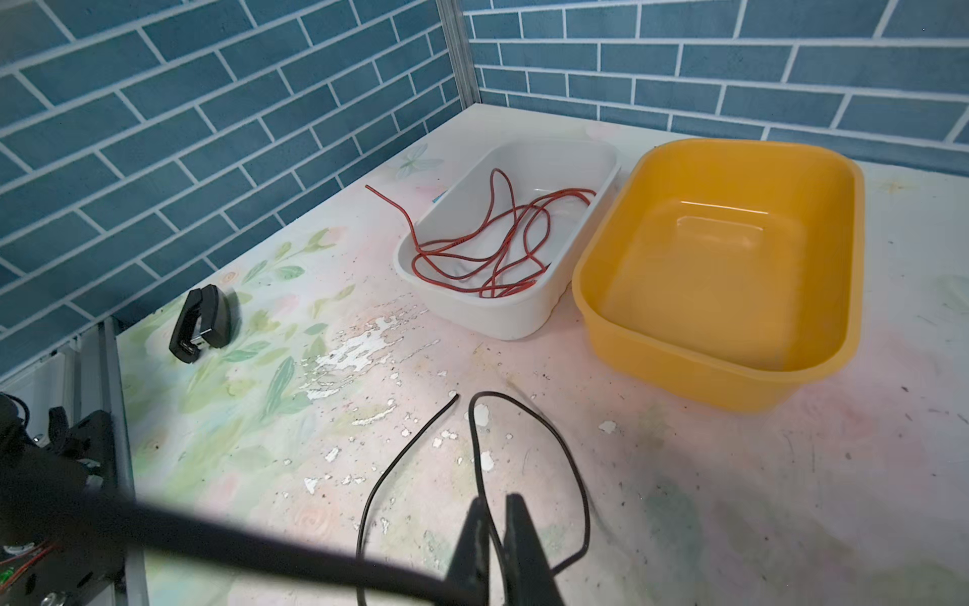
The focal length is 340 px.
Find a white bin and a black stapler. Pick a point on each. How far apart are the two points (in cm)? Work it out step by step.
White bin: pixel (543, 165), depth ≈ 42.7 cm
Black stapler: pixel (203, 322), depth ≈ 39.2 cm
Gap across the image ≈ 43.8 cm
Depth gap = 42.7 - 39.2 = 3.5 cm
Straight-line distance = sqrt(gap across the image^2 + depth gap^2) = sqrt(43.8^2 + 3.5^2) = 43.9 cm
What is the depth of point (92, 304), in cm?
48.3
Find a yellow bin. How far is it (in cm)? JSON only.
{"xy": [718, 274], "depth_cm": 30.9}
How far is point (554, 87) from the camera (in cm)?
61.5
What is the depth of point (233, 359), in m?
0.39
